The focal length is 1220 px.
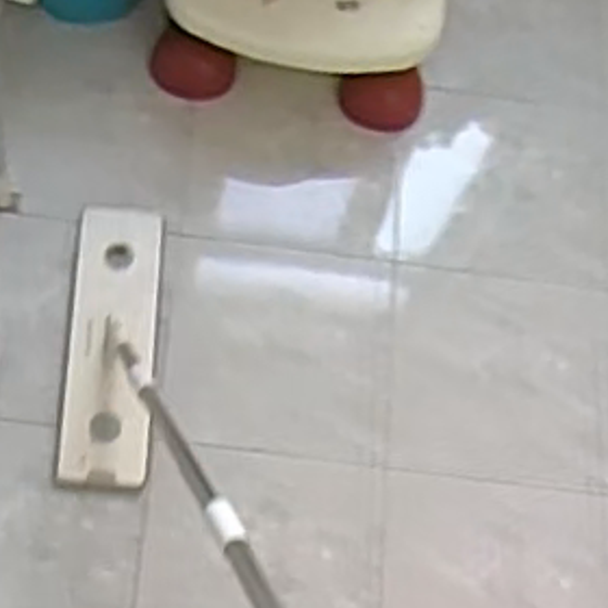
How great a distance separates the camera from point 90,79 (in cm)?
163.6

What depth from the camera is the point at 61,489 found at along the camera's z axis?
1.40 meters

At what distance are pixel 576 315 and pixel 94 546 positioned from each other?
0.67 metres

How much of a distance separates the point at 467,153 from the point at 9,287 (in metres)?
1.49

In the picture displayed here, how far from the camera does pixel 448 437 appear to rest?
1.51 m

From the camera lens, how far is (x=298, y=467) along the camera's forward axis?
146.8 centimetres

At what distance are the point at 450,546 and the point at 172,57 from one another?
0.74 metres

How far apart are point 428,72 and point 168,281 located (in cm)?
49.5

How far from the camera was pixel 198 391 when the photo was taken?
1478 millimetres

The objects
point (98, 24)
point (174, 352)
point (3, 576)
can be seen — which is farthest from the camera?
point (98, 24)

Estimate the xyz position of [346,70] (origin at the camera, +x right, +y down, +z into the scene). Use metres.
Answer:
(0.054, -0.306, 1.635)

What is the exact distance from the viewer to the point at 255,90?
1668 millimetres

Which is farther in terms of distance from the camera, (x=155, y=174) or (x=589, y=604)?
(x=155, y=174)

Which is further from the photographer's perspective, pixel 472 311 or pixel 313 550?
pixel 472 311

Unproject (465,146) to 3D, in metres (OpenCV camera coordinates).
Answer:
(0.355, -0.347, 2.778)

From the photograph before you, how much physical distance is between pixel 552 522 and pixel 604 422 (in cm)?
15.1

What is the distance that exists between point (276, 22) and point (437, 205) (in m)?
1.19

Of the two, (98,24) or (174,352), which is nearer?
(174,352)

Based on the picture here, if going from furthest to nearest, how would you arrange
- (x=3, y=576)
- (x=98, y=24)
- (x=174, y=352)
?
(x=98, y=24), (x=174, y=352), (x=3, y=576)

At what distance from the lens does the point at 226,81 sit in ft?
5.46

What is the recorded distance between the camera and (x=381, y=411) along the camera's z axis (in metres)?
1.51

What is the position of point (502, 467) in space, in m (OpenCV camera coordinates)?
(0.240, 0.200, 1.505)

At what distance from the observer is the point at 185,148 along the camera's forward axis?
5.393 feet
